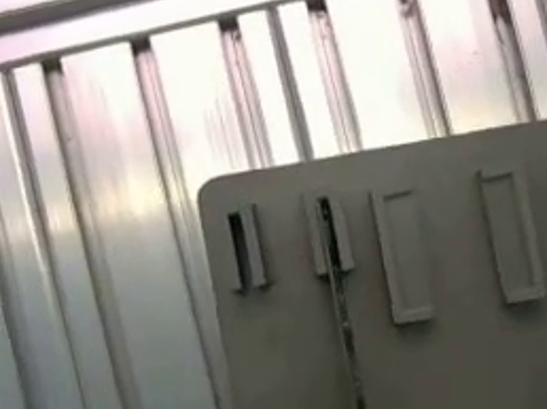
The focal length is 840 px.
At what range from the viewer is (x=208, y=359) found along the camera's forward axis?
1.205 ft

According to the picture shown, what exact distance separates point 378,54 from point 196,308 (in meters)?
0.138

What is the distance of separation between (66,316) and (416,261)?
0.153 metres

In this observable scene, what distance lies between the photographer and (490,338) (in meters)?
0.351

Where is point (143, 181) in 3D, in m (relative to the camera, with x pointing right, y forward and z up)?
(-0.056, 0.375, 0.010)

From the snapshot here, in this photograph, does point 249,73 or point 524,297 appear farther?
point 249,73

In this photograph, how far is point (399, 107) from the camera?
37.1cm

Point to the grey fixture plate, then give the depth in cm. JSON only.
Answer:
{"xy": [520, 388], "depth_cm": 34.8}

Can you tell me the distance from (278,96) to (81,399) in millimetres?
157

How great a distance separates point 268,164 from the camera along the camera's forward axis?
0.372 metres

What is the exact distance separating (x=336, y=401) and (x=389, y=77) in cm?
14.3

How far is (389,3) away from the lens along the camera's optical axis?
376 millimetres

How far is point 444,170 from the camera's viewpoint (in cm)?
35.8

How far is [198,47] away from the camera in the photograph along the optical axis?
0.379 metres

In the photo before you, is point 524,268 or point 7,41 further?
point 7,41

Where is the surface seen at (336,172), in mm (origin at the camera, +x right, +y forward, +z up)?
(27, 361, 13)

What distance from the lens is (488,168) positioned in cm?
34.8
